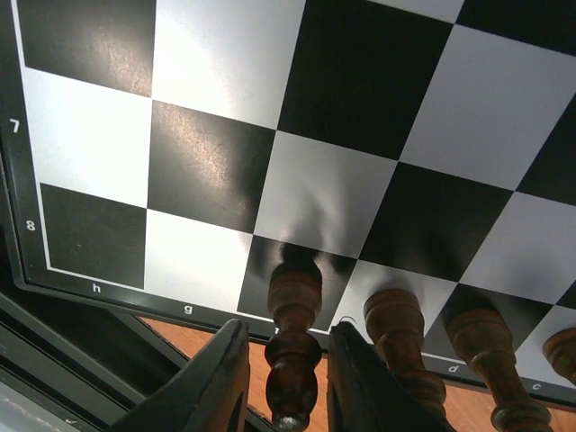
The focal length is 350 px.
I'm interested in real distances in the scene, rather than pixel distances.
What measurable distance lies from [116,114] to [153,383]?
150 millimetres

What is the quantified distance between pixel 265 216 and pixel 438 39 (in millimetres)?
60

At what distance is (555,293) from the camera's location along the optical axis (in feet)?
0.344

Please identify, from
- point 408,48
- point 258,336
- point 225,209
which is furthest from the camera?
point 258,336

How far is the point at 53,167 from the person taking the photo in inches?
3.84

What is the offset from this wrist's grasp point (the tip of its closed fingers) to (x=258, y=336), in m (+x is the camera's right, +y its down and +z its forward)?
(-0.011, 0.008, 0.028)

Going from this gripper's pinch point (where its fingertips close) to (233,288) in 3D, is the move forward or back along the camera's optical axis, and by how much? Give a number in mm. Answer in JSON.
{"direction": "forward", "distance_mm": 18}

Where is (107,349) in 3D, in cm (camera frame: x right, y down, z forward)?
(-9.0, 6.6, 17.3)

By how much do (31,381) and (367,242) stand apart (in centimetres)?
19.2

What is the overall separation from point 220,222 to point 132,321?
11.3 cm

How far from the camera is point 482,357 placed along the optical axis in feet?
0.327

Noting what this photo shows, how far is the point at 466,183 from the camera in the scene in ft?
0.295

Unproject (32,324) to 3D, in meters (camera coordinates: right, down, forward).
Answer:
(-0.116, 0.049, 0.158)

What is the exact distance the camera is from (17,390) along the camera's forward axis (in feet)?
0.603

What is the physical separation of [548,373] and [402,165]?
97 mm

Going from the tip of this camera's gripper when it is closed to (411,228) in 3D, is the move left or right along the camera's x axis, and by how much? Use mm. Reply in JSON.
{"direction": "right", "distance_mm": 33}

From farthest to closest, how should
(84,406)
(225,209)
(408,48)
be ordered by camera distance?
(84,406) → (225,209) → (408,48)

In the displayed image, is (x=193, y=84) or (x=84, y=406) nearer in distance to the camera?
(x=193, y=84)

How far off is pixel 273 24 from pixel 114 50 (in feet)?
0.124

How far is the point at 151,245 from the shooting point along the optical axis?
10.7 cm

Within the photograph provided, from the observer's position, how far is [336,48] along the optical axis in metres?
0.077

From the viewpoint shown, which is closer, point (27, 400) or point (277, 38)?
point (277, 38)

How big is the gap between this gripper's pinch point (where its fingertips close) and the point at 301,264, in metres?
0.022

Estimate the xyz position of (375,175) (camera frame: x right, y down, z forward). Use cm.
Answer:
(2.2, -1.0, 9.1)

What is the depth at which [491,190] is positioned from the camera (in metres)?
0.090

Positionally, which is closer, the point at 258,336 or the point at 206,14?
the point at 206,14

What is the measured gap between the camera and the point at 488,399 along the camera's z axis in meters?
0.154
